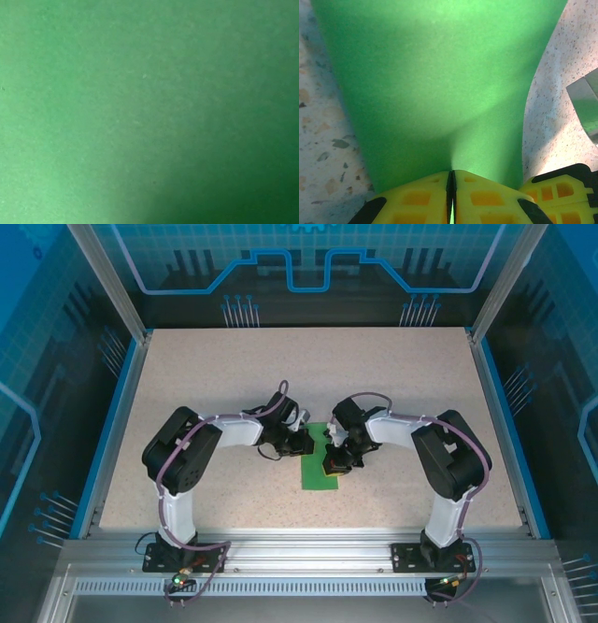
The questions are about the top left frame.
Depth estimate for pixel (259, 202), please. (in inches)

around 2.4 inches

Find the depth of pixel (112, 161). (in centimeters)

around 7.4 centimeters

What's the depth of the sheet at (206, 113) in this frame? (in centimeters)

around 6.1 centimeters

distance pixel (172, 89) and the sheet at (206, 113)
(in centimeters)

around 0.6 centimeters

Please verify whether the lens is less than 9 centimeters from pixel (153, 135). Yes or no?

yes

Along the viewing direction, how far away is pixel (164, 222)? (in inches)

around 2.9 inches

